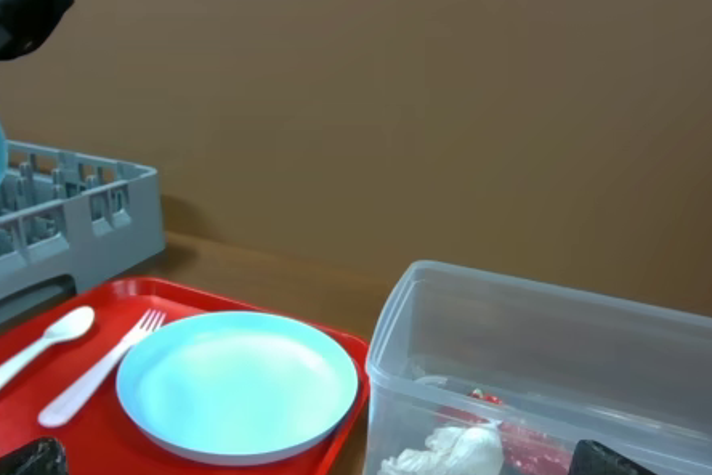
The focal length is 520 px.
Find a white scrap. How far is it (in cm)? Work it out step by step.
Position in the image: (456, 467)
Edges: (383, 464), (503, 456)
Apparent size = √((503 − 383)² + (464 − 456)²) = 120 px
True size ≈ 6.9 cm
Depth = focal length × true size / apparent size = 520 × 6.9 / 120 = 29.9 cm
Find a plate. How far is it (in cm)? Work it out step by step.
Position in the image: (238, 379)
Edges: (117, 388), (356, 388)
Apparent size = 356 − 117 = 239 px
True size ≈ 17.8 cm
Depth = focal length × true size / apparent size = 520 × 17.8 / 239 = 38.7 cm
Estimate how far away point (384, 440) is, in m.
0.295
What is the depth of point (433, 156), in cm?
56.9
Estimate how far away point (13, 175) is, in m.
0.706
